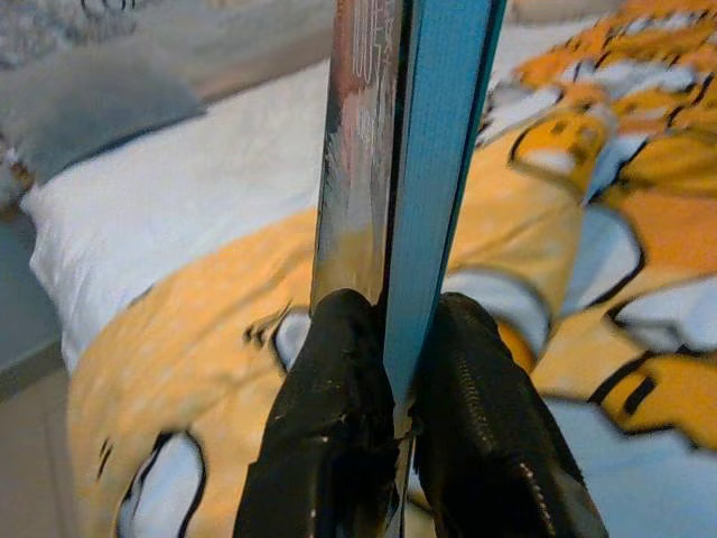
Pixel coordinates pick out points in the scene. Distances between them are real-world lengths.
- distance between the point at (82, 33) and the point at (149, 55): 20.5 cm
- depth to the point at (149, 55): 103.8 cm
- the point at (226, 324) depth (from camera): 36.0 cm
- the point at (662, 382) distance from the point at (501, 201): 14.4 cm
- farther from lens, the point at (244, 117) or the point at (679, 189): the point at (244, 117)
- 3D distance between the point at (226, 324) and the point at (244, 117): 74.2 cm
